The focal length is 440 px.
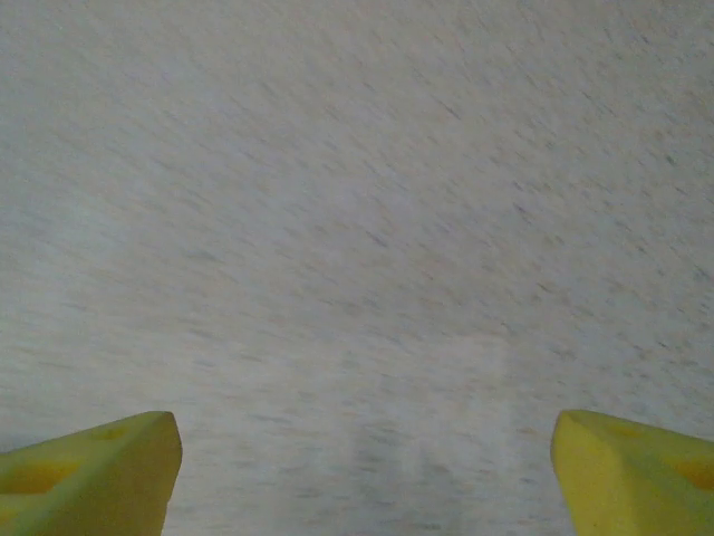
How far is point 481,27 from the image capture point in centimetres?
31.8

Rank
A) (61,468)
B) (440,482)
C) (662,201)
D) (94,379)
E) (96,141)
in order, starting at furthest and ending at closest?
(96,141) > (662,201) > (94,379) > (440,482) > (61,468)

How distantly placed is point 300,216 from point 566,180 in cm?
16.1

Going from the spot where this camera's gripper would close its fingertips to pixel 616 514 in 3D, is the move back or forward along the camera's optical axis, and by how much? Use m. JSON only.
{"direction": "back", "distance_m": 0.021}

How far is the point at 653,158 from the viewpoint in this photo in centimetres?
26.8

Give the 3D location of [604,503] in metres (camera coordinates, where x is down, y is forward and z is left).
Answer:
(0.040, 0.075, -0.043)

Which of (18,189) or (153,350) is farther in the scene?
(18,189)

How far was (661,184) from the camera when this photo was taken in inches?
10.23

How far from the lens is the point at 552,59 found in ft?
0.993

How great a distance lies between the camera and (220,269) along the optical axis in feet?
0.797

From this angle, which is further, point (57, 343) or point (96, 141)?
point (96, 141)

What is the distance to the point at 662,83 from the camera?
292 millimetres

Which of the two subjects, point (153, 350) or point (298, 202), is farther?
point (298, 202)

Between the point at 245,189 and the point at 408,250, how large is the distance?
10.5 cm

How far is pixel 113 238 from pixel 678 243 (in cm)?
32.4

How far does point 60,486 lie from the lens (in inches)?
2.44

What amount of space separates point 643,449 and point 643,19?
36.5 cm

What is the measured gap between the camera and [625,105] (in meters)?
0.285

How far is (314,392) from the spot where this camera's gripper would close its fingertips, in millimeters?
127

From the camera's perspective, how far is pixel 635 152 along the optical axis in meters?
0.270

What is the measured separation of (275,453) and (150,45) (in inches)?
11.73

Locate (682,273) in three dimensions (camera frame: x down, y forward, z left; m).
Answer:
(0.000, 0.237, -0.177)

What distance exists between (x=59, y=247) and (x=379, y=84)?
0.224 m

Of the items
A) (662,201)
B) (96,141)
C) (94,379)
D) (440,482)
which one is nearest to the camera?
(440,482)

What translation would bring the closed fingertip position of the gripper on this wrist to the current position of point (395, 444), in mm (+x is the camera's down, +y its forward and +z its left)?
(46, 112, -16)

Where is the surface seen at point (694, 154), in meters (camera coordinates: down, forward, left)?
(-0.073, 0.268, -0.209)

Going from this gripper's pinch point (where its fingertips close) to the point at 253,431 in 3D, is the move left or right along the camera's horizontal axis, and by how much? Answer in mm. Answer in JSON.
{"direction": "left", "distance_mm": 52}
